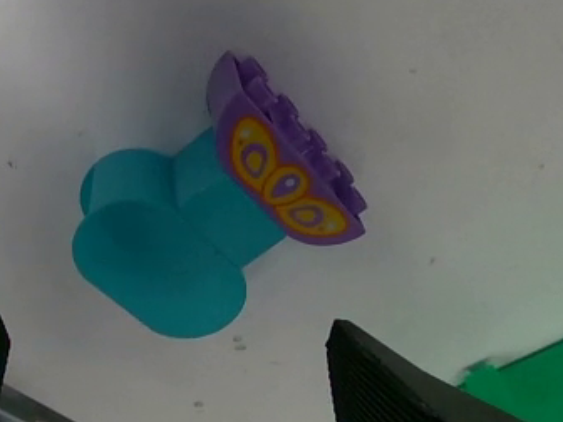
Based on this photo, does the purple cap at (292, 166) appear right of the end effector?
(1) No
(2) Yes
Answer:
2
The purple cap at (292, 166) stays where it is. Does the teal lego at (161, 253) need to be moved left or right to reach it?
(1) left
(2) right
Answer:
2
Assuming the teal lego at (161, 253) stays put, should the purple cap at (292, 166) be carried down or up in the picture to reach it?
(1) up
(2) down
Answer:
2
